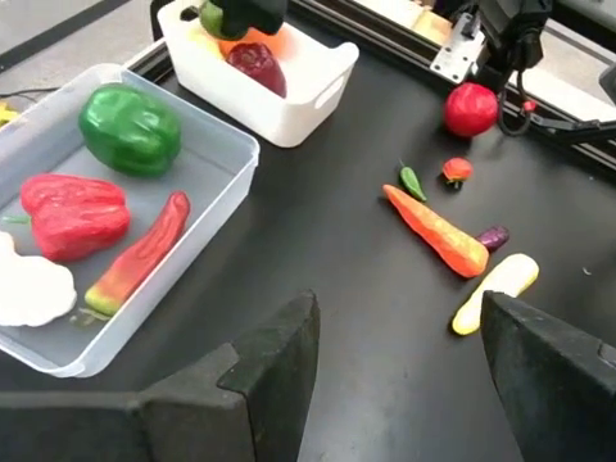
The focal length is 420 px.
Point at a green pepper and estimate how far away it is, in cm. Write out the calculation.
Pixel: (127, 122)
Edge pixels: (112, 167), (148, 95)
Size in the image = sqrt((148 - 112)^2 + (167 - 95)^2) = 80 px
Physical size ≈ 7.8 cm
Depth = focal length * physical size / size in the image = 420 * 7.8 / 80 = 41.0 cm
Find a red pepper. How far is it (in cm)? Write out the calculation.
Pixel: (73, 205)
Edge pixels: (65, 175), (91, 253)
Size in the image = sqrt((91 - 65)^2 + (253 - 175)^2) = 82 px
Physical size ≈ 6.9 cm
Depth = focal length * physical size / size in the image = 420 * 6.9 / 82 = 35.3 cm
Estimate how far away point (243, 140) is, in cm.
41.3
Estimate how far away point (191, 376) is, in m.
0.063
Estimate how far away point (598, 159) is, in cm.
61.2
